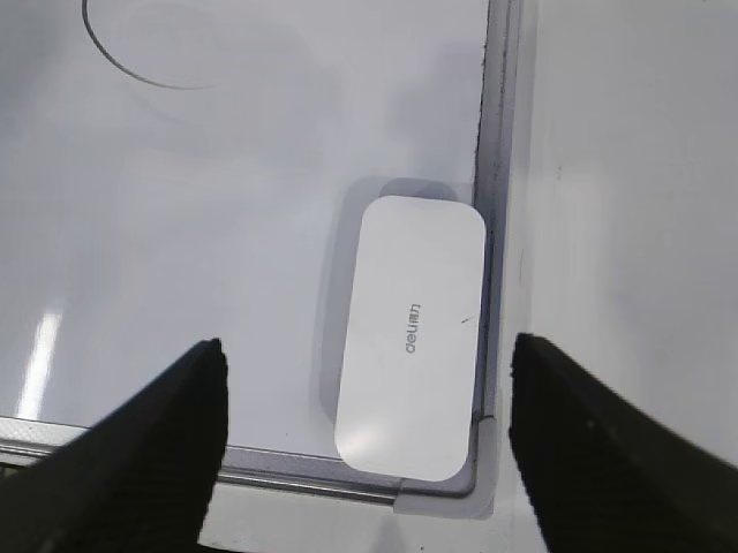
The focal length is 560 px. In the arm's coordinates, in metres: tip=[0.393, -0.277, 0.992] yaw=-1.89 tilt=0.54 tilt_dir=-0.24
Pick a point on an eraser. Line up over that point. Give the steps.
Eraser: pixel (412, 336)
Going straight down, the gripper lands at: (374, 345)
Gap right in the image ≈ 0.018 m
Gap up in the image ≈ 0.004 m
Image right, in the arm's axes = (cos(yaw), sin(yaw)) = (cos(-1.89), sin(-1.89)) = (-0.314, -0.949)
Image up, in the arm's axes = (-sin(yaw), cos(yaw)) = (0.949, -0.314)
Move = gap right × image right + gap up × image up = 0.018 × (-0.314, -0.949) + 0.004 × (0.949, -0.314) = (-0.002, -0.018) m
Goal = tip + move = (0.393, -0.277) + (-0.002, -0.018) = (0.391, -0.295) m
Length of the move = √((-0.002)² + (-0.018)²) = 0.018 m
Lined up already (within 0.02 m)? 0.018 < 0.02, so yes
